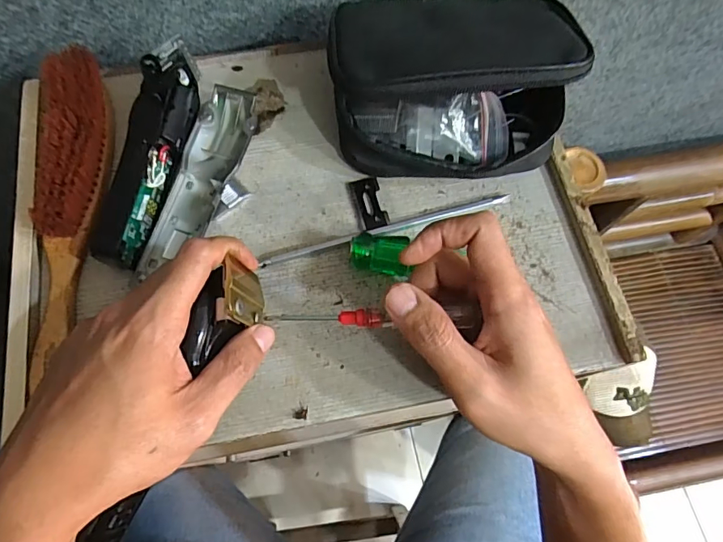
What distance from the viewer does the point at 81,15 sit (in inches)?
14.33

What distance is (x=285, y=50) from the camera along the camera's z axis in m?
0.392

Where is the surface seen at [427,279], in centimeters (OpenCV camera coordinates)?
(3.9, 0.5, 28.3)

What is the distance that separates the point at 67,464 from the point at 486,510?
0.519m

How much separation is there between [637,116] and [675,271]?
0.471 meters

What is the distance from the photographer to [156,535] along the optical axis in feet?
1.834

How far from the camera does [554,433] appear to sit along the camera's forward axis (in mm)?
247

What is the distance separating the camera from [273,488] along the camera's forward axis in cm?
109.2

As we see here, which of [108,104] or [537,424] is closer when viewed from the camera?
[537,424]

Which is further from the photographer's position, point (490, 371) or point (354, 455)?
point (354, 455)

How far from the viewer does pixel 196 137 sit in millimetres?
345

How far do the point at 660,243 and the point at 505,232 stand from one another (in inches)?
33.08

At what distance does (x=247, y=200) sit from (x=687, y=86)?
60.7cm

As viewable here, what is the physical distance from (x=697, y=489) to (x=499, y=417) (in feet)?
7.426

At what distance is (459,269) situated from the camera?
278 millimetres

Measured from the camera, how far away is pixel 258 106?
0.375 meters

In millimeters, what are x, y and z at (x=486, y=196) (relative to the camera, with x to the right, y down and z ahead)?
(93, -56, 358)

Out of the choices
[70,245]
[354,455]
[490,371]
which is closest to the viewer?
[490,371]

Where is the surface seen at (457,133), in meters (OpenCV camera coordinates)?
(0.067, -0.097, 0.336)

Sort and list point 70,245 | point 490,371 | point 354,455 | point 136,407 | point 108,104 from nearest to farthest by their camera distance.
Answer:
point 136,407 < point 490,371 < point 70,245 < point 108,104 < point 354,455

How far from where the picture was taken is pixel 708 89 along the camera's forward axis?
649mm

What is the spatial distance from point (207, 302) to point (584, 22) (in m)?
0.471

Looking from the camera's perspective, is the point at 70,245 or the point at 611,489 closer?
the point at 611,489
